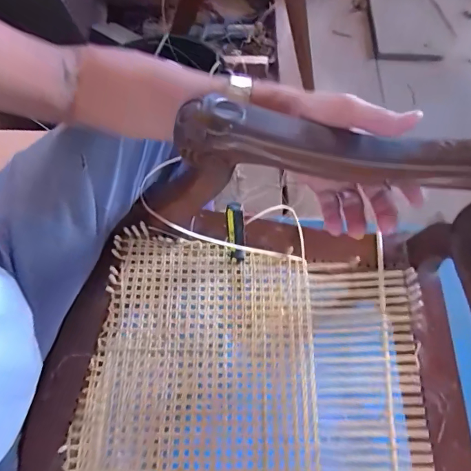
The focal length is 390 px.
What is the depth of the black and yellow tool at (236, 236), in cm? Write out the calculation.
Edge pixels: (234, 202), (238, 263)
Real span parallel to the image plane: about 8.1 cm
Span in the image = sqrt((238 - 234)^2 + (263 - 202)^2) = 61 px
Distance from the camera = focal length * real span / span in the image = 390 * 8.1 / 61 = 51.8 cm
